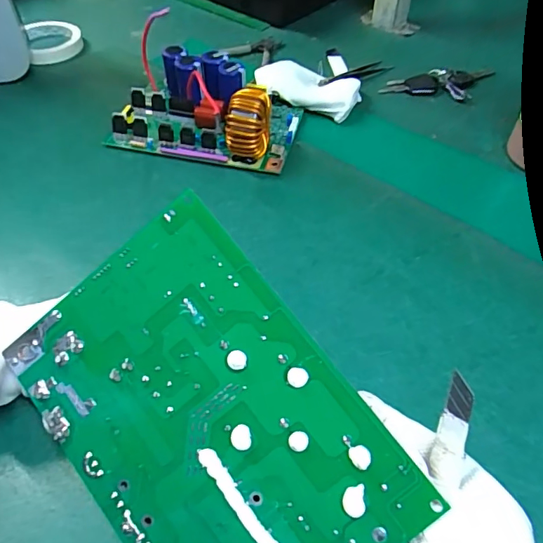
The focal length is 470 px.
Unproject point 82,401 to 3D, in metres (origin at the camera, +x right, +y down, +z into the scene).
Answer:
(-0.100, 0.069, 0.248)

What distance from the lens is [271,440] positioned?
0.23m

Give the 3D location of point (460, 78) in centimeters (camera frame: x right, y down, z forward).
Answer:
(24.6, -25.1, 61.1)

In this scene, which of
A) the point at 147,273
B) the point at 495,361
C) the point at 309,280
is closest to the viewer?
the point at 147,273

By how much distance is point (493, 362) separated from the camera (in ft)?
1.15

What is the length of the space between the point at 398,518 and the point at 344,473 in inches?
1.20

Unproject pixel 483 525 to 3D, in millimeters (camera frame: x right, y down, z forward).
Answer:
(99, 119, 220)

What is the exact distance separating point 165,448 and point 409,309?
0.23 m

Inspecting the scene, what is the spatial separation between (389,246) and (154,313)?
0.25 m

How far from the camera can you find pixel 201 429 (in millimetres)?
235

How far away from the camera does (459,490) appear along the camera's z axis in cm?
23.1

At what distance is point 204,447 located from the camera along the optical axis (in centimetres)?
23.3

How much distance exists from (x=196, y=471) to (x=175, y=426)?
0.02 metres

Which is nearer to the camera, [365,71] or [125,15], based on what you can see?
[365,71]

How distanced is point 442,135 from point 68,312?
459mm

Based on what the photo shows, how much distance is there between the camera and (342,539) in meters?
0.22

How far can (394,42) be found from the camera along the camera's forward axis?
27.50 inches

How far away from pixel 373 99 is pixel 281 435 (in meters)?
0.48

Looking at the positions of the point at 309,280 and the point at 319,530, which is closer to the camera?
the point at 319,530

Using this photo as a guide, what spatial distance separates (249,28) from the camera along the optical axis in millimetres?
703

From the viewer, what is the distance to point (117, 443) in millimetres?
241

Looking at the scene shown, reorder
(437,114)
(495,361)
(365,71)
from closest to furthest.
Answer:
(495,361), (437,114), (365,71)
